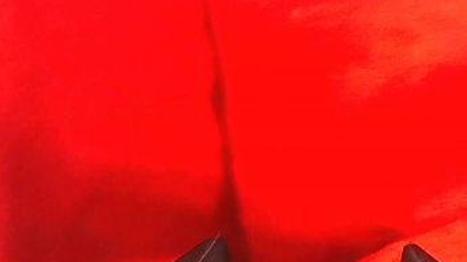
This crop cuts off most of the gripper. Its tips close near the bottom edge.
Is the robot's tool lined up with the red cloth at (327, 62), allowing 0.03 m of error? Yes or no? no
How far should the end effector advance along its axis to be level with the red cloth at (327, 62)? 23 mm
